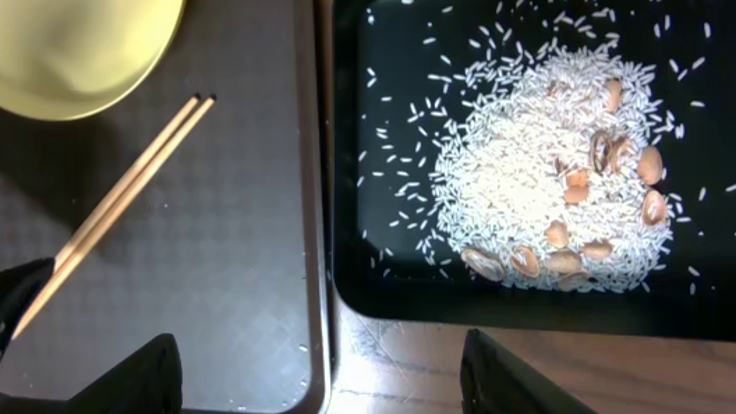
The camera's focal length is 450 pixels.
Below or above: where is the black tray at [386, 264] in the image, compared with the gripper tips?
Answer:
Above.
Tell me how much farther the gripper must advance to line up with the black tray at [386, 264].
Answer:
169 millimetres.
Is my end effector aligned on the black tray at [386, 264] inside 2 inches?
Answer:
No.
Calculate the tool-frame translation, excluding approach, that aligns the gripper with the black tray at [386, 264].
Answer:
45 millimetres to the right / 79 millimetres down.
